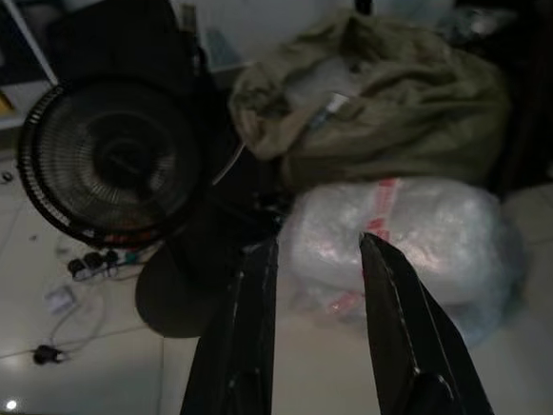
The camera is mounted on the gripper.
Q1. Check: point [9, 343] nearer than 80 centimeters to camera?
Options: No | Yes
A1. No

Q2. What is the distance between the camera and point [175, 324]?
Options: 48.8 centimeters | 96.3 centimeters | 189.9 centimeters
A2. 96.3 centimeters

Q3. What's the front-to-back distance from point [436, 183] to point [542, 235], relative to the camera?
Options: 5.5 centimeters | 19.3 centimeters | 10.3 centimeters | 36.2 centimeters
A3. 19.3 centimeters

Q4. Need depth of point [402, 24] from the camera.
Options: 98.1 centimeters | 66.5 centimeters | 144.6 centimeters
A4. 98.1 centimeters

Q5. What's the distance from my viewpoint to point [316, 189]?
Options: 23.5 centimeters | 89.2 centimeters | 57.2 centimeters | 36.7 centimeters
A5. 89.2 centimeters

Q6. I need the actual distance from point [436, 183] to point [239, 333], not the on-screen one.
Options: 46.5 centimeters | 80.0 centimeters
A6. 80.0 centimeters

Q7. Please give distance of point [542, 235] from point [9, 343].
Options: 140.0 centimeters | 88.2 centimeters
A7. 140.0 centimeters

